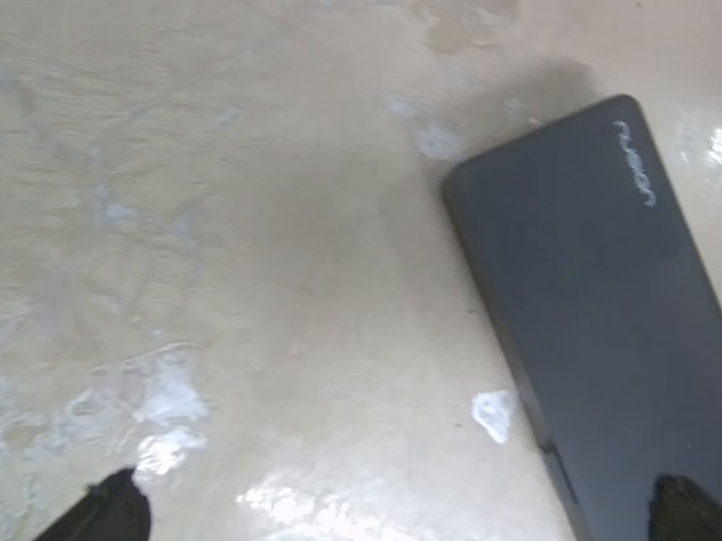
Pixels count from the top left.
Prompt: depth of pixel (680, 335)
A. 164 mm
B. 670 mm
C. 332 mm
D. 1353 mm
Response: A

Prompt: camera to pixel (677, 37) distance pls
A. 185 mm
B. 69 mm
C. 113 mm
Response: A

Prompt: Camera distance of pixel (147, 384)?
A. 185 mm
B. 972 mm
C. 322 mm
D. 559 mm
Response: A

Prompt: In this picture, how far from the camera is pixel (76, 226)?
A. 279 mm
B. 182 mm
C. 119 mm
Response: B

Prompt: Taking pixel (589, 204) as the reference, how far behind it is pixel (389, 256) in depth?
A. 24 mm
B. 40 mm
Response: A

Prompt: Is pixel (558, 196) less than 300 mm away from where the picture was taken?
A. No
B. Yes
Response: B

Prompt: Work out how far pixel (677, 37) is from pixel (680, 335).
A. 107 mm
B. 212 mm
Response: A

